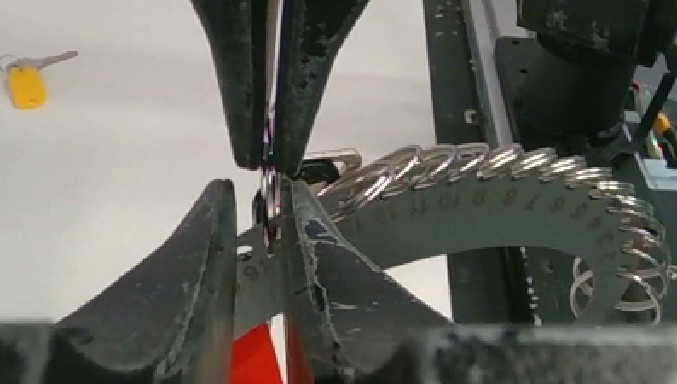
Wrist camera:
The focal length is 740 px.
Judging from the image, how far is the surface at (98, 318) from the surface at (289, 180)? Measure in inches. A rough figure will do.
3in

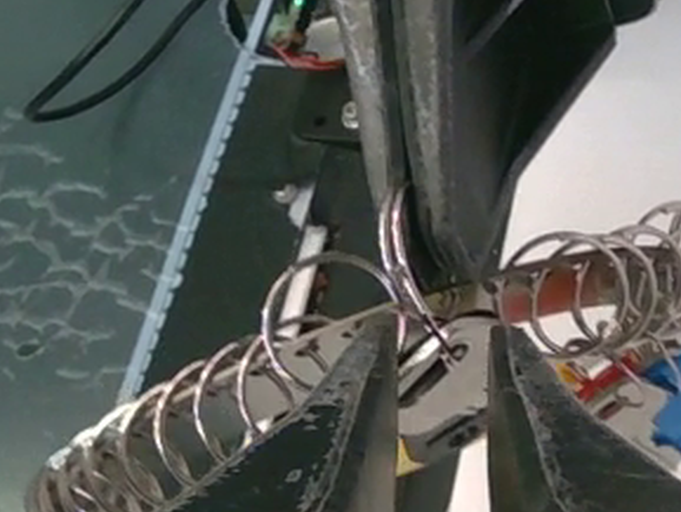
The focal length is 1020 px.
Judging from the image, how far is the surface at (194, 506) from the surface at (88, 227)?
[a] 54in
[b] 32in
[c] 19in
c

